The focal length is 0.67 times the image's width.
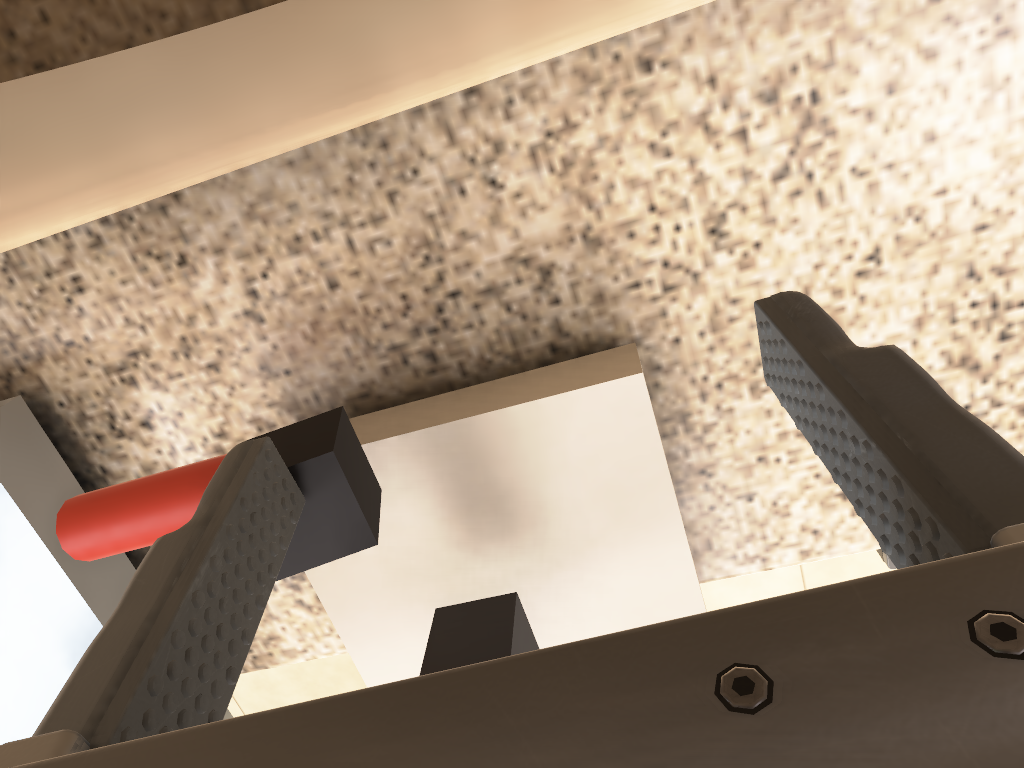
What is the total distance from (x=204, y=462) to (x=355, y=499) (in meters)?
0.06

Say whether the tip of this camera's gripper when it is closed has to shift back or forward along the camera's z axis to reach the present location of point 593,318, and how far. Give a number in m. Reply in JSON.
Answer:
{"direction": "forward", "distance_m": 0.098}

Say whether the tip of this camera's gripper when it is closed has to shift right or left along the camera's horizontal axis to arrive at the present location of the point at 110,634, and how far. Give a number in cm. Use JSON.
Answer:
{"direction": "left", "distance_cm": 6.4}

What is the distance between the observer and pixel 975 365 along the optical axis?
0.25 meters

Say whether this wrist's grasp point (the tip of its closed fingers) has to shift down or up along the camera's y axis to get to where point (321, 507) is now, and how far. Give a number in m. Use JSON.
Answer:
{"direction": "down", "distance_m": 0.025}

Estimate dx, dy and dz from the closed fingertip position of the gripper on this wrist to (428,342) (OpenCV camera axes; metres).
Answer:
(-0.032, -0.021, 0.106)

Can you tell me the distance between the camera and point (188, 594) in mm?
115

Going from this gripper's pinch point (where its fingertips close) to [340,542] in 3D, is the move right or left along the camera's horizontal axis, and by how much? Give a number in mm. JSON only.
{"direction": "left", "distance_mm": 43}

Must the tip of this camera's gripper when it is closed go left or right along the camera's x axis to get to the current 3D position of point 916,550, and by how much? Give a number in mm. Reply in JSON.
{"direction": "right", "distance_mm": 53}

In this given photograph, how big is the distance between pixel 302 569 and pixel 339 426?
0.04 meters

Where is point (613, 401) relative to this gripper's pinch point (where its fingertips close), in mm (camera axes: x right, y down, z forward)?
(32, 0, 68)

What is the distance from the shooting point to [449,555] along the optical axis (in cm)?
25.3

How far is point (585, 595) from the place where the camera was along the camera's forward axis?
0.26 metres

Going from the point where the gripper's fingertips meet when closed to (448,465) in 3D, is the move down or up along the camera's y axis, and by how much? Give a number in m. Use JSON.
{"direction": "down", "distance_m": 0.023}

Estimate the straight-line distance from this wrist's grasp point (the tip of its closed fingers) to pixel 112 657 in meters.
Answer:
0.09

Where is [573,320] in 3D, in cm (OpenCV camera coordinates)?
(2.2, -2.3, 25.3)

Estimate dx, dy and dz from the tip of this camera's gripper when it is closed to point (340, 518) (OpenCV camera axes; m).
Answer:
(-0.042, 0.028, 0.015)

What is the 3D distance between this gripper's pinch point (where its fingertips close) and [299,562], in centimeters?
6.8

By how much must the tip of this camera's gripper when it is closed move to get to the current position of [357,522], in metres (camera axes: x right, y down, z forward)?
(-0.038, 0.029, 0.016)

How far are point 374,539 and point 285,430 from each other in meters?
0.04
